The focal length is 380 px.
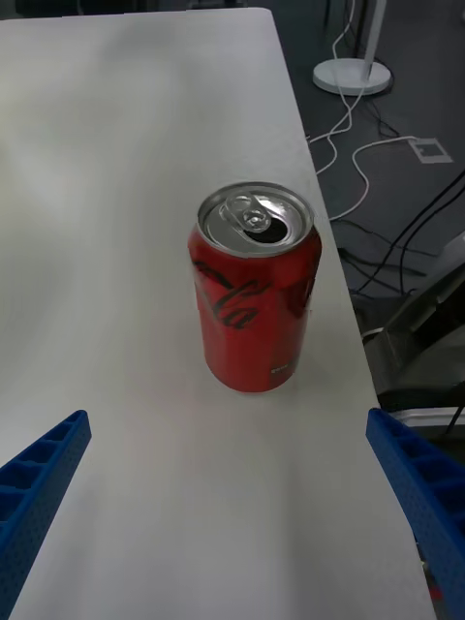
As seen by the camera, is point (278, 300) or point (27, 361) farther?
point (27, 361)

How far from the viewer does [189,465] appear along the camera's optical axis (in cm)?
22.8

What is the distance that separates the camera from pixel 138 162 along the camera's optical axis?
448 mm

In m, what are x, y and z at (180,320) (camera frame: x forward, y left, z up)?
(0.298, 0.039, -0.006)

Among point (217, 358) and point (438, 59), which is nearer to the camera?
point (217, 358)

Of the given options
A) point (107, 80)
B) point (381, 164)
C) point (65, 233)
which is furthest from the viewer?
point (381, 164)

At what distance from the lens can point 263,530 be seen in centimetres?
20.5

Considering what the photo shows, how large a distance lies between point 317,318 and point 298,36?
3.35 meters

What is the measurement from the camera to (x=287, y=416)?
246 millimetres

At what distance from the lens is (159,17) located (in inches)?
31.03

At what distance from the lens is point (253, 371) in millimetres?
226

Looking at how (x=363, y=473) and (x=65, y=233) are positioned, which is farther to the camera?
(x=65, y=233)

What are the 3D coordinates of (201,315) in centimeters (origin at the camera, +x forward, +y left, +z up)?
(21.4, 1.6, -0.2)

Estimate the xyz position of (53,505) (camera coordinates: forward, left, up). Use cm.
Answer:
(11.2, 5.3, -5.8)

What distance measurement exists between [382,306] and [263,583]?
3.044 ft

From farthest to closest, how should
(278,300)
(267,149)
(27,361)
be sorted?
(267,149) > (27,361) > (278,300)

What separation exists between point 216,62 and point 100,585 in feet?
2.34

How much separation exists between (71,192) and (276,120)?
0.924 ft

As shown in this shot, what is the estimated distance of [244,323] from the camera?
0.617 ft

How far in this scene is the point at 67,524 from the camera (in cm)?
21.0

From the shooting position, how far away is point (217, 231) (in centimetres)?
17.6

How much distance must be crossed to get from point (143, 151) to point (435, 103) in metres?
2.31

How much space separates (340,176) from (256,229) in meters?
1.74
